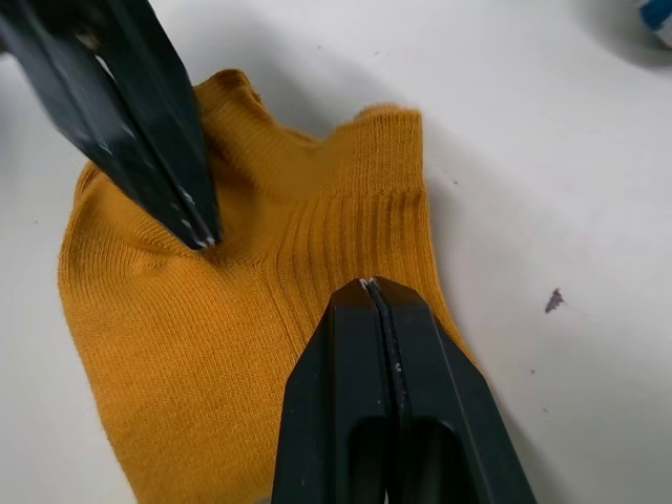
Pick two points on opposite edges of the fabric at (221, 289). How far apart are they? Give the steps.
True size ≈ 10.0 cm
Opposite edges: (67, 321), (431, 248)
Size in the image = √((431 - 67)² + (321 - 248)²) = 371 px
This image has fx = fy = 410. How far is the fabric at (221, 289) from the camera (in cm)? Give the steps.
Distance = focal length · true size / size in the image = 410 · 10.0 / 371 = 11.1 cm
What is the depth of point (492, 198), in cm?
11.9
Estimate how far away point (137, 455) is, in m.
0.09
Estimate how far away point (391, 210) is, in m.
0.11
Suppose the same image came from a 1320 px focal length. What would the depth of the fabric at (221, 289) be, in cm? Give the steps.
Distance = focal length · true size / size in the image = 1320 · 10.0 / 371 = 35.6 cm
